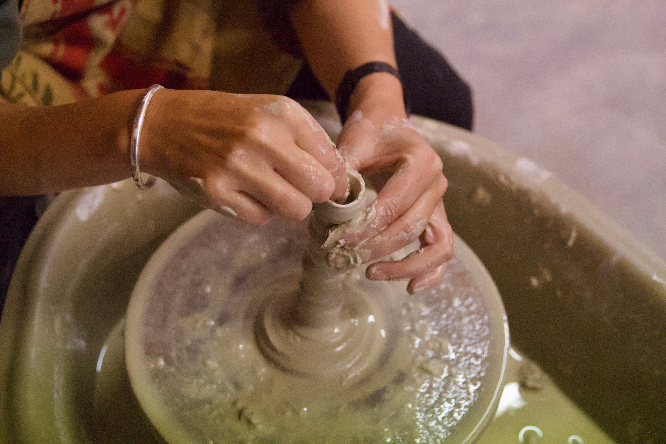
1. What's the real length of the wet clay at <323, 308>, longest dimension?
roughly 167 mm
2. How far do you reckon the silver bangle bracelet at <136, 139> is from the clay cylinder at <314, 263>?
roughly 153 mm
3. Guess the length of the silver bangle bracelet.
roughly 59 mm
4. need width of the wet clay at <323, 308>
roughly 94 mm
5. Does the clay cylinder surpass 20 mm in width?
yes
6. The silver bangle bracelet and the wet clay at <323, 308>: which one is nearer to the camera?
the silver bangle bracelet
